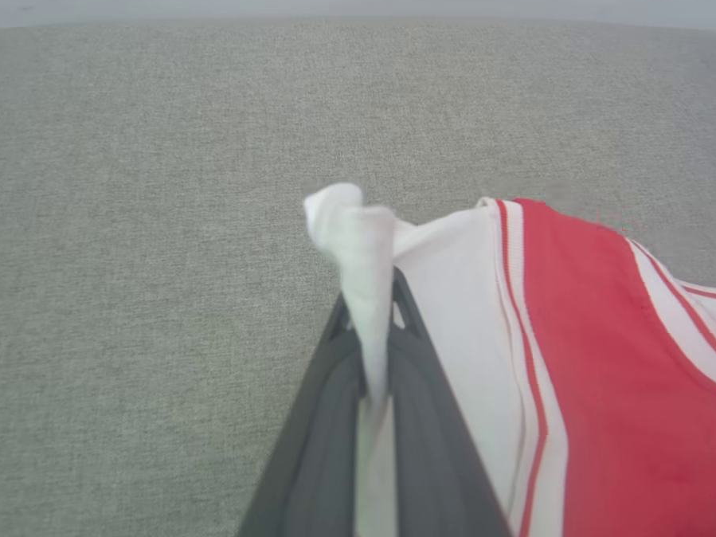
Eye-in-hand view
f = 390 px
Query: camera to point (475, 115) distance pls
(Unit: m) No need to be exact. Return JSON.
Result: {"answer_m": 0.25}
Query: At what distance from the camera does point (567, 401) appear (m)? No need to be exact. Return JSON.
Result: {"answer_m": 0.16}
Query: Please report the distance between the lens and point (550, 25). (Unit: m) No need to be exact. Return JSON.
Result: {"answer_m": 0.32}
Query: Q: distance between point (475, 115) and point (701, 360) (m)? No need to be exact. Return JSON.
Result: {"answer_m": 0.19}
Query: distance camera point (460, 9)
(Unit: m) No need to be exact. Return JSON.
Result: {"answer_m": 0.48}
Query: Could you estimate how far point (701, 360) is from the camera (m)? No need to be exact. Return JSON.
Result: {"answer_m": 0.17}
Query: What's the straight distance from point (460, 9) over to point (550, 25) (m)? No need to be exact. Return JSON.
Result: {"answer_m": 0.21}
